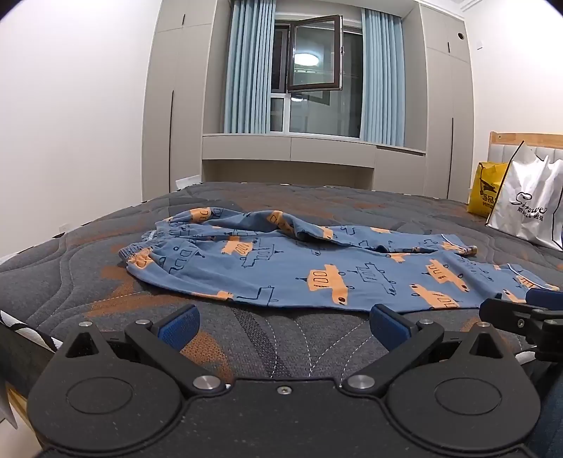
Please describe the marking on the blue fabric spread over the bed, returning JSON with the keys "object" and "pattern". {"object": "blue fabric", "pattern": "scattered orange shapes and dark outlined shapes"}
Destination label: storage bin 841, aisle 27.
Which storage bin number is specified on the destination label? Storage bin 841
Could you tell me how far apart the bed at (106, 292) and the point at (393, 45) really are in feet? 10.1
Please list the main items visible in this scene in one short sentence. The scene shows a bed, a blanket, bags, cabinets, curtains and a window.
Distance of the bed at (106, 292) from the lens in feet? 0.8
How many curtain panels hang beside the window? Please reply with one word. Two
